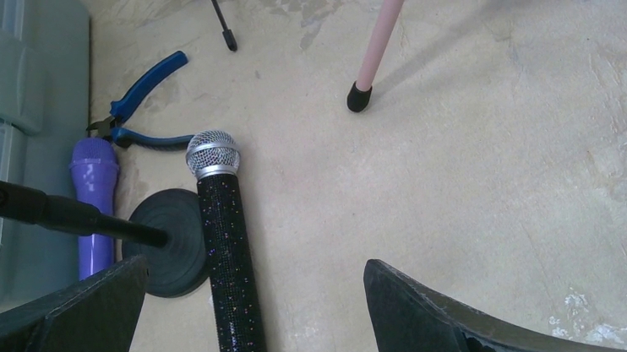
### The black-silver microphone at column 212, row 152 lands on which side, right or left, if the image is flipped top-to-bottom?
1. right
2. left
2.

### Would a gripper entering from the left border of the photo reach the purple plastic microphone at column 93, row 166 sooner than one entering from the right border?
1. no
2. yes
2.

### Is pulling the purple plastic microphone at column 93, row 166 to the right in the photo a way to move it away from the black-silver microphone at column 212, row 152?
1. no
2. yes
1.

